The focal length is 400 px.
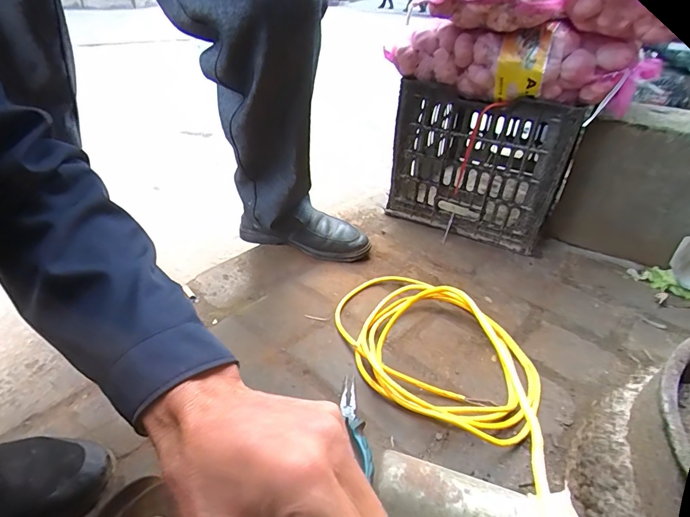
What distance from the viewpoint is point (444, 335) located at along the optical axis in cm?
63.2

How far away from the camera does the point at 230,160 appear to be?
77.77 inches

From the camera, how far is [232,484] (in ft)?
0.586

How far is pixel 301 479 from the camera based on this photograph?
0.566 feet

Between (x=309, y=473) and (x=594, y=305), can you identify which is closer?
(x=309, y=473)

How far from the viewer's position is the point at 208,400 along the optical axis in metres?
0.212

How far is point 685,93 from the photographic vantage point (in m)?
1.409

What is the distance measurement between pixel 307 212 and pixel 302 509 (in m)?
0.673

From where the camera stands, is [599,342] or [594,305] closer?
[599,342]

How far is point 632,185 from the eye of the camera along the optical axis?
0.744 m

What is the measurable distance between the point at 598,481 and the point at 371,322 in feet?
1.125

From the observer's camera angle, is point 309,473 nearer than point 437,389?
Yes

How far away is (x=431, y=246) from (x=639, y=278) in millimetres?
392

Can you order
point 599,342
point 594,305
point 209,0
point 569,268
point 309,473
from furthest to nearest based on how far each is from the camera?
point 569,268 → point 594,305 → point 599,342 → point 209,0 → point 309,473

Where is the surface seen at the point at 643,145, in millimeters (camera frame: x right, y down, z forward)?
(519, -197, 700)

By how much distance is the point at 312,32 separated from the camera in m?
0.458

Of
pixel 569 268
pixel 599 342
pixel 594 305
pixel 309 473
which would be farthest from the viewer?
pixel 569 268

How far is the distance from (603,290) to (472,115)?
652 mm

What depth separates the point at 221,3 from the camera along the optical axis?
0.429m

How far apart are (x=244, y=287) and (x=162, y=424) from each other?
0.526 metres

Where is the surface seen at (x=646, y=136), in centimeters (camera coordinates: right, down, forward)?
(52.0, -21.0, 69.5)

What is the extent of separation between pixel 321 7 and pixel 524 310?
0.550m

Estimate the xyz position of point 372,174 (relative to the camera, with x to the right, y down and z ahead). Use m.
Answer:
(0.074, -0.229, 1.092)
